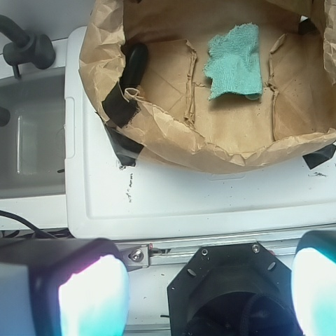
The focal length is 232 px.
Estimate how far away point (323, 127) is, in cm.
28.3
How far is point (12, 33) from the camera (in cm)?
25.1
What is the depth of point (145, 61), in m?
0.30
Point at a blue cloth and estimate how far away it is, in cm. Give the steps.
Position in the image: (234, 62)
Endpoints: (206, 63), (259, 60)
Size in pixels = √((259 - 206)² + (63 - 60)²) = 53 px
Actual size ≈ 7.0 cm
Depth = focal length · actual size / size in pixels = 232 · 7.0 / 53 = 30.6 cm
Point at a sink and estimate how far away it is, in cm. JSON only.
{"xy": [27, 134], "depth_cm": 31.1}
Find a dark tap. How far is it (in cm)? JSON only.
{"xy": [20, 42], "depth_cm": 26.7}
